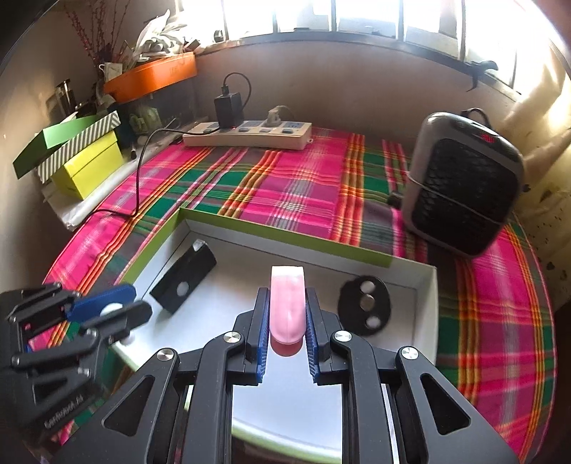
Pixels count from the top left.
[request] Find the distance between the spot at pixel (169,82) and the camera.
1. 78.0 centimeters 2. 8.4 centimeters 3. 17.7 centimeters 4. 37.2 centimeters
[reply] 4
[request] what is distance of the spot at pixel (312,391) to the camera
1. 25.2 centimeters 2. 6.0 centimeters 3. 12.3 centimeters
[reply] 3
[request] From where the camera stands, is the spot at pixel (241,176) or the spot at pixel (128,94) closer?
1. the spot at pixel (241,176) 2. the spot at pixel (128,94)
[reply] 1
